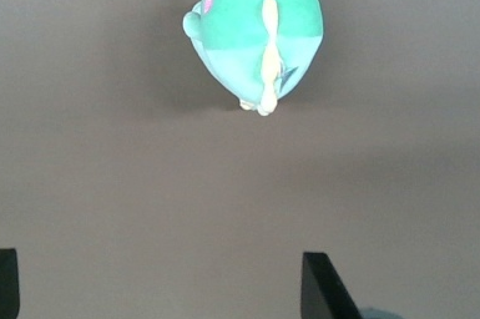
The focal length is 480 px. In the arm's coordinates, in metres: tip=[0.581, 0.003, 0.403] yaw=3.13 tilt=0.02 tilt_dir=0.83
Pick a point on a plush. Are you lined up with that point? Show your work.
Plush: pixel (252, 29)
Going straight down, the gripper lands at: (187, 95)
Gap right in the picture: about 0.055 m
Gap up in the picture: about 0.077 m
Picture right, in the arm's axes = (cos(yaw), sin(yaw)) = (cos(3.13), sin(3.13)) = (-1.000, 0.012)
Picture up, in the arm's axes = (-sin(yaw), cos(yaw)) = (-0.012, -1.000)
Move = gap right * picture right + gap up * picture up = 0.055 * (-1.000, 0.012) + 0.077 * (-0.012, -1.000) = (-0.056, -0.076) m
Target = tip + move = (0.581, 0.003) + (-0.056, -0.076) = (0.525, -0.073) m
Distance to move = sqrt((-0.056)^2 + (-0.076)^2) = 0.094 m
Lined up (within 0.02 m)? 0.094 >= 0.02, so no
